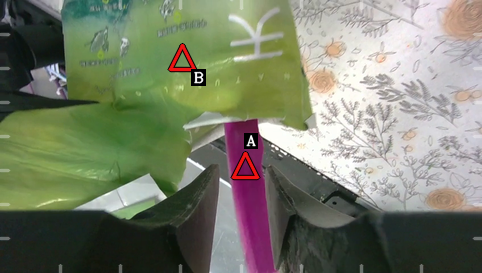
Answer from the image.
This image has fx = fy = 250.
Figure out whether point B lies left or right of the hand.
left
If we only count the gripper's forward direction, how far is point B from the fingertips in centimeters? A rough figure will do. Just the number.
6
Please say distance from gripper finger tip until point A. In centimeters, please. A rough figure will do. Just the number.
1
